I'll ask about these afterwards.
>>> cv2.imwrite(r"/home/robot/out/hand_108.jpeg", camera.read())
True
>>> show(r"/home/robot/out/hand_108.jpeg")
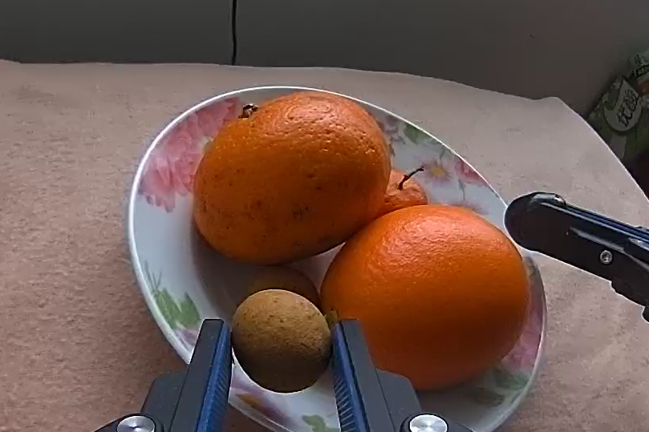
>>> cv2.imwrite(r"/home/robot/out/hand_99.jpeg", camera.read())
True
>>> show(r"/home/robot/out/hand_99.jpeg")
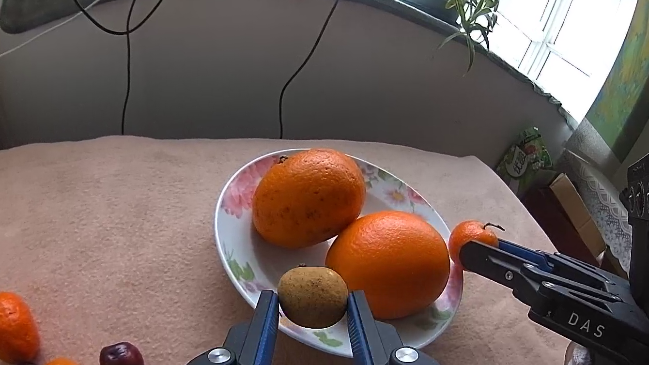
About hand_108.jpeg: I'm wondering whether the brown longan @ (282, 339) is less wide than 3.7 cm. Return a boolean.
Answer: True
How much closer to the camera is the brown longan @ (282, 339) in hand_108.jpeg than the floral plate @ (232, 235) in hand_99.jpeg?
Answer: 6.0 cm
